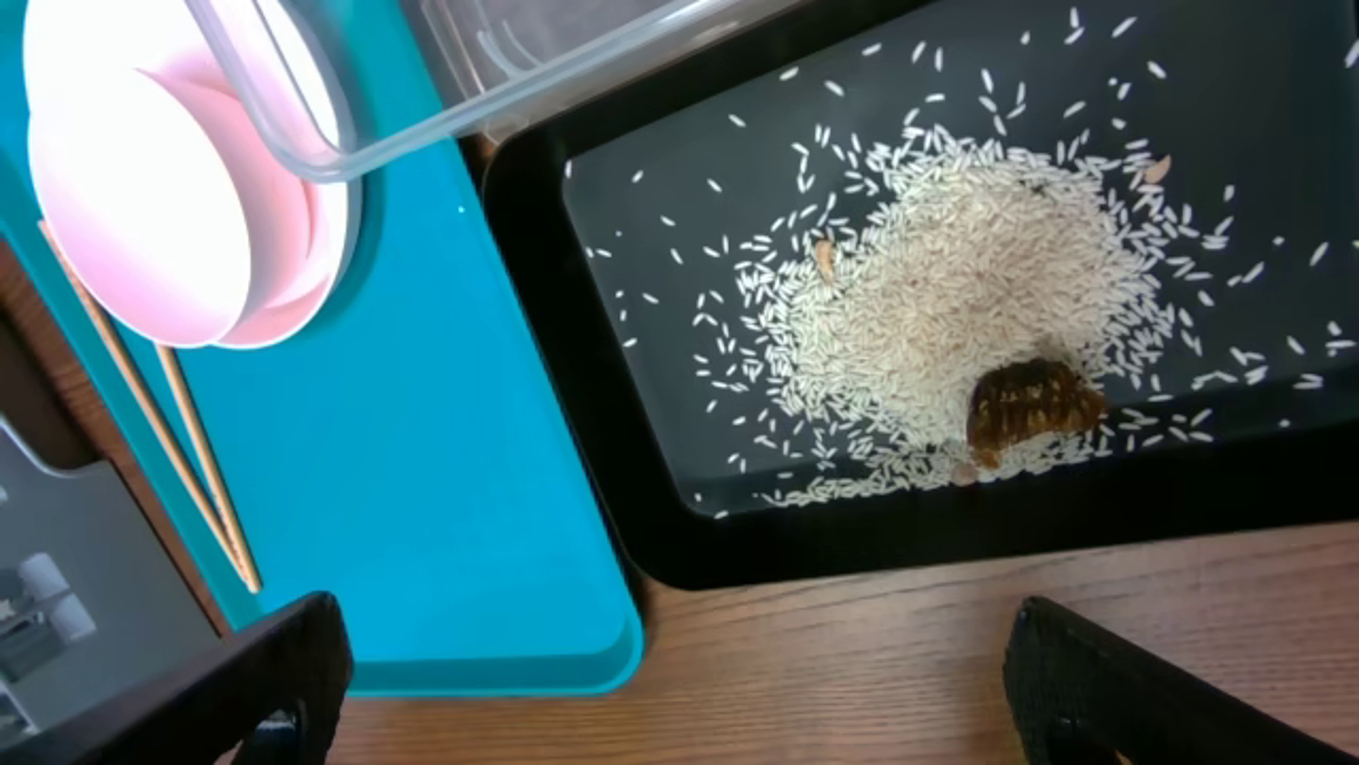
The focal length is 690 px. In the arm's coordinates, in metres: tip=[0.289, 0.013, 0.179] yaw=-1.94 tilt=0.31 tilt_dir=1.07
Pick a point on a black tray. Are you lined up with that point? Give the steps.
Black tray: pixel (1258, 481)
Going straight down, the gripper lands at: (827, 297)
Gap right in the image ~ 0.141 m
Gap up in the image ~ -0.043 m
Image right, in the arm's axes = (cos(yaw), sin(yaw)) = (cos(-1.94), sin(-1.94)) = (-0.361, -0.933)
Image up, in the arm's axes = (-sin(yaw), cos(yaw)) = (0.933, -0.361)
Move = gap right * image right + gap up * image up = 0.141 * (-0.361, -0.933) + (-0.043) * (0.933, -0.361) = (-0.091, -0.116) m
New position = tip + move = (0.289, 0.013) + (-0.091, -0.116) = (0.198, -0.103) m
Distance to move = sqrt((-0.091)**2 + (-0.116)**2) = 0.147 m
Lined up (within 0.02 m)? 0.147 >= 0.02, so no
